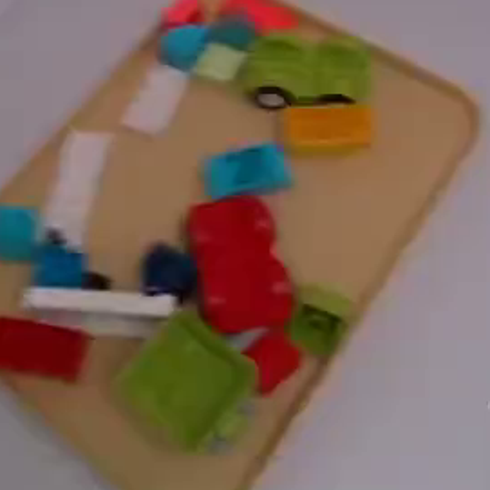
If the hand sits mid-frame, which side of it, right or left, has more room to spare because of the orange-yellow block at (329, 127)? left
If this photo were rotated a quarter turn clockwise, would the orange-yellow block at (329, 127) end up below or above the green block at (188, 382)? below
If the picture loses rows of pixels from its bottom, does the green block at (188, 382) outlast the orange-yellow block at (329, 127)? no
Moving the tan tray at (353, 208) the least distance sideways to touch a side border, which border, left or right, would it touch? right
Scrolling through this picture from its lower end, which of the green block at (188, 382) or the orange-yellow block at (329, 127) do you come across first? the green block
